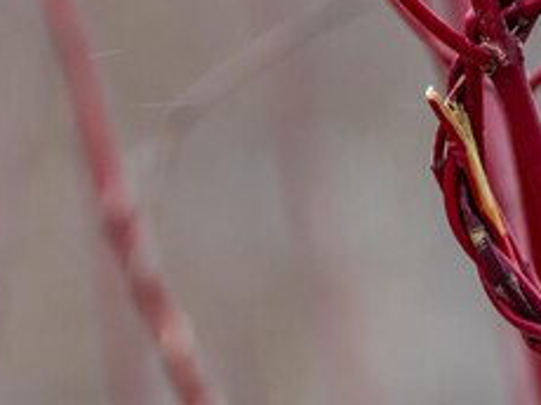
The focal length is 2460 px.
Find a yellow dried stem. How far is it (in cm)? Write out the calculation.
Pixel: (471, 158)
Endpoints: (433, 88), (504, 234)
Apparent span = √((504 − 433)² + (234 − 88)²) = 162 px
Real span ≈ 3.3 cm
Depth = focal length × real span / apparent span = 2460 × 3.3 / 162 = 50.1 cm
